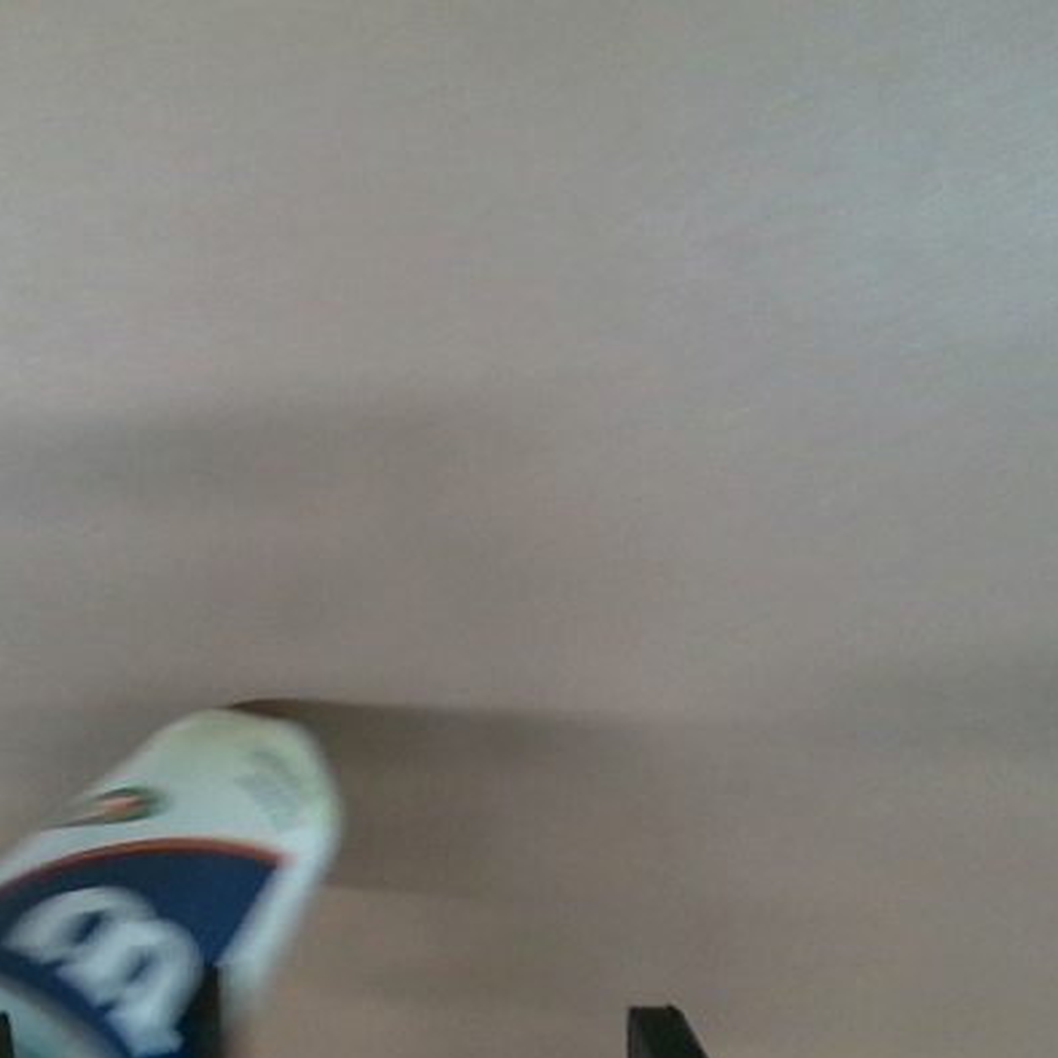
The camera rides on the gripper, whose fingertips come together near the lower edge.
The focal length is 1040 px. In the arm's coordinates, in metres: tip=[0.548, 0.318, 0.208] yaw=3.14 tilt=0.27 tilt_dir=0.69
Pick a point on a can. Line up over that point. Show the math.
Can: at (183, 866)
Spot straight below the gripper: (475, 656)
Error right in the image ≈ -0.056 m
Error up in the image ≈ -0.018 m
Image right, in the arm's axes = (cos(yaw), sin(yaw)) = (cos(3.14), sin(3.14)) = (-1.000, 0.002)
Image up, in the arm's axes = (-sin(yaw), cos(yaw)) = (-0.002, -1.000)
Move = error right × image right + error up × image up = -0.056 × (-1.000, 0.002) + (-0.018) × (-0.002, -1.000) = (0.056, 0.018) m
Goal = tip + move = (0.548, 0.318) + (0.056, 0.018) = (0.604, 0.336) m
Distance to move = √(0.056² + 0.018²) = 0.059 m
Already lined up (within 0.02 m)? 0.059 ≥ 0.02, so no
